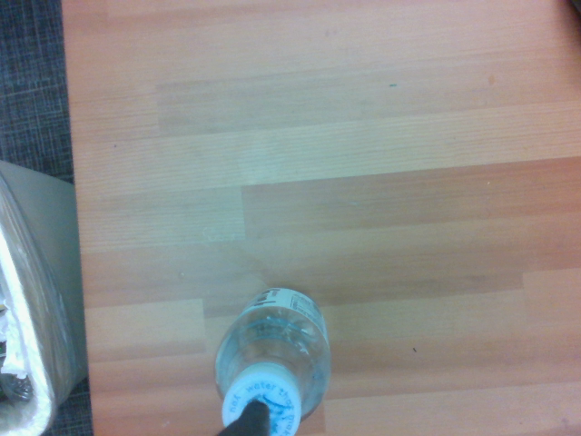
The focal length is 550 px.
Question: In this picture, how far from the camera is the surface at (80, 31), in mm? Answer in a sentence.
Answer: The scene depth at the surface at (80, 31) is 436 millimeters.

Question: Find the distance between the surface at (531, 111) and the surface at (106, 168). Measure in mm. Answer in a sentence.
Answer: Taking depth into account, the surface at (531, 111) and the surface at (106, 168) are 337 millimeters apart.

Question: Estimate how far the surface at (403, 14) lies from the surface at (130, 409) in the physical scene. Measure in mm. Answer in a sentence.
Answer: The distance separating the surface at (130, 409) and the surface at (403, 14) is roughly 380 millimeters.

